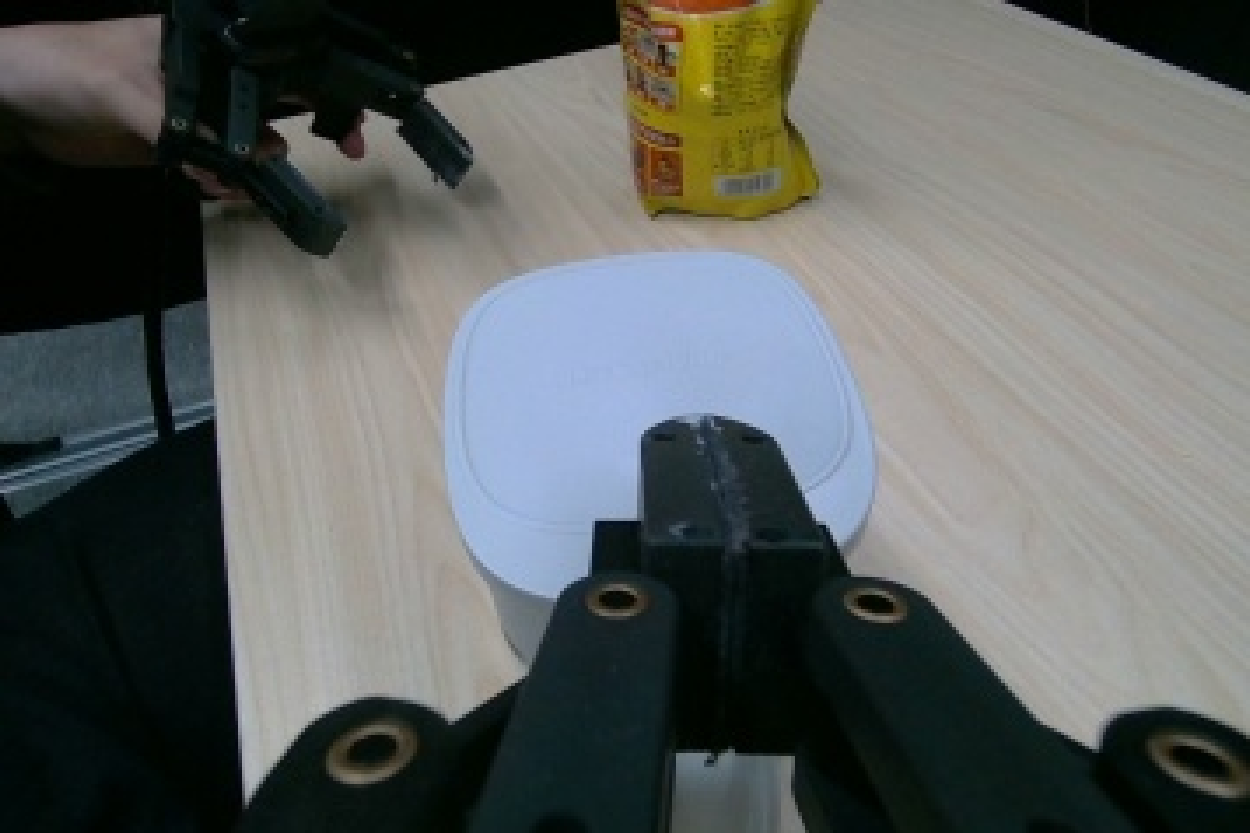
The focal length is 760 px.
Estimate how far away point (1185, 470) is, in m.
0.260
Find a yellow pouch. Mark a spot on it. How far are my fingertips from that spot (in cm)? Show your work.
Where the fingertips would meet: pixel (686, 464), depth ≈ 11.2 cm
Yellow pouch: pixel (712, 50), depth ≈ 32.8 cm
Forward = object depth - fingertip depth = 32.8 - 11.2 = 21.6 cm
Right of the fingertips ≈ 2.9 cm
Down from the fingertips ≈ -16.6 cm
Total distance = sqrt(forward^2 + right^2 + down^2) = sqrt(21.6^2 + 2.9^2 + (-16.6)^2) = 27.4 cm
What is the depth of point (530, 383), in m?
0.161
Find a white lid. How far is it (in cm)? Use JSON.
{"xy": [614, 344], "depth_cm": 16.6}
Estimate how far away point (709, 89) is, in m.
0.340
